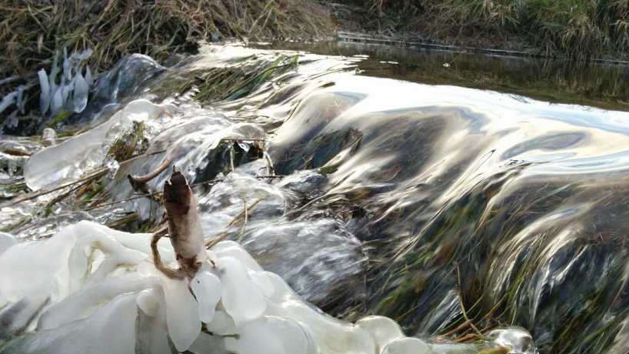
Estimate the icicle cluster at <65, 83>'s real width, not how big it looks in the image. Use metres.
About 0.10 m

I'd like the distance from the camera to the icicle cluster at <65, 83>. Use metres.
About 2.20 m

